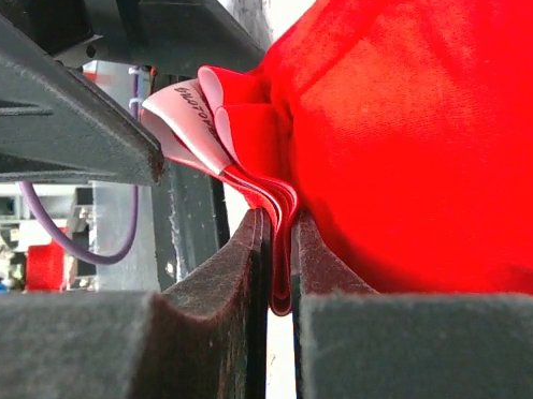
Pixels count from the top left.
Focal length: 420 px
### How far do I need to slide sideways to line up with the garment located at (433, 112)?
4 centimeters to the right

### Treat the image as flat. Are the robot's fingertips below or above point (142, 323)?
above

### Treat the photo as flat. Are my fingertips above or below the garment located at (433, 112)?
below

